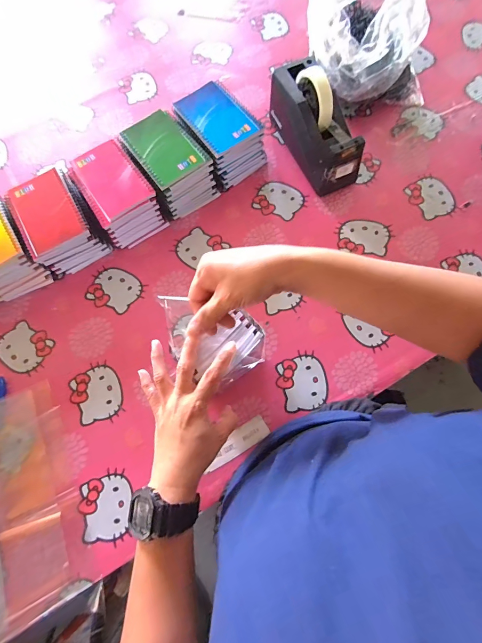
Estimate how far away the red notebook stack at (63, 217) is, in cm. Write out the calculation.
Edges: (29, 180), (81, 270)
Physical size ≈ 16.7 cm
Apparent size = sqrt((81 - 29)^2 + (270 - 180)^2) = 104 px
Focal length ≈ 320 px
Depth = focal length * physical size / apparent size = 320 * 16.7 / 104 = 51.4 cm
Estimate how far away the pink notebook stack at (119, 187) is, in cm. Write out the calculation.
Edges: (92, 149), (146, 239)
Physical size ≈ 17.4 cm
Apparent size = sqrt((146 - 92)^2 + (239 - 149)^2) = 105 px
Depth = focal length * physical size / apparent size = 320 * 17.4 / 105 = 53.0 cm
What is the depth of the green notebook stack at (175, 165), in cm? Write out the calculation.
Edges: (144, 118), (201, 208)
Physical size ≈ 17.8 cm
Apparent size = sqrt((201 - 144)^2 + (208 - 118)^2) = 107 px
Depth = focal length * physical size / apparent size = 320 * 17.8 / 107 = 53.2 cm
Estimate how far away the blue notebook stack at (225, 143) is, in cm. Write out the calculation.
Edges: (200, 88), (251, 175)
Physical size ≈ 17.3 cm
Apparent size = sqrt((251 - 200)^2 + (175 - 88)^2) = 101 px
Depth = focal length * physical size / apparent size = 320 * 17.3 / 101 = 54.8 cm
